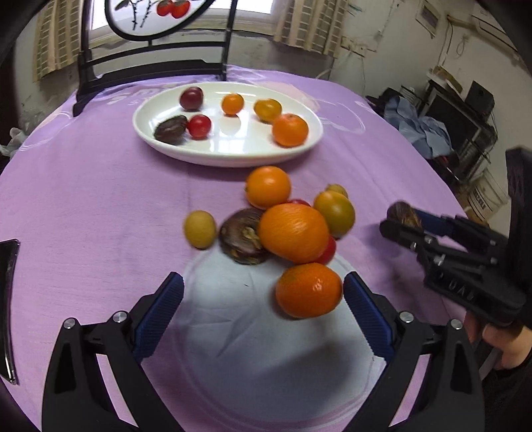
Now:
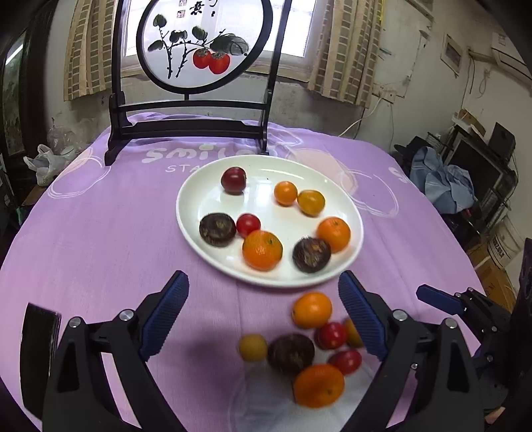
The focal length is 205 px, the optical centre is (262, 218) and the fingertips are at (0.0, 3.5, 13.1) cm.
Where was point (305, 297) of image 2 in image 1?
[258, 169]
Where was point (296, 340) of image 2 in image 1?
[250, 214]
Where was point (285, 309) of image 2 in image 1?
[240, 193]
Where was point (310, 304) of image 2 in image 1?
[265, 177]
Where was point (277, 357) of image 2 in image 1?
[229, 235]
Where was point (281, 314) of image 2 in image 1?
[236, 198]
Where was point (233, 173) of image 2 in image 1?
[190, 90]
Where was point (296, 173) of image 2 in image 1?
[254, 93]
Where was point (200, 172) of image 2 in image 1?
[159, 96]
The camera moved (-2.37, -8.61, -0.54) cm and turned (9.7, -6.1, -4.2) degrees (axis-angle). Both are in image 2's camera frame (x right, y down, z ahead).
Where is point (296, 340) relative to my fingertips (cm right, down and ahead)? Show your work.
Match in image 1: (250, 214)
Lens distortion: too large to triangulate
Depth ≈ 15.7 cm
Right of the camera ≈ 3.0 cm
Down from the camera ≈ 10.9 cm
From the fingertips = (right, down, depth) − fingertips = (3.0, 10.9, 15.7) − (0.0, 3.5, 13.1) = (3.0, 7.4, 2.6) cm
Would the fingertips close on that exact spot? no
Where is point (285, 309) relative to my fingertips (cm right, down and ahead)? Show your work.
Match in image 1: (240, 193)
Lens distortion: too large to triangulate
Depth ≈ 19.8 cm
Right of the camera ≈ 2.3 cm
Down from the camera ≈ 9.5 cm
From the fingertips = (right, down, depth) − fingertips = (2.3, 9.5, 19.8) − (0.0, 3.5, 13.1) = (2.3, 6.0, 6.7) cm
Would the fingertips close on that exact spot? no
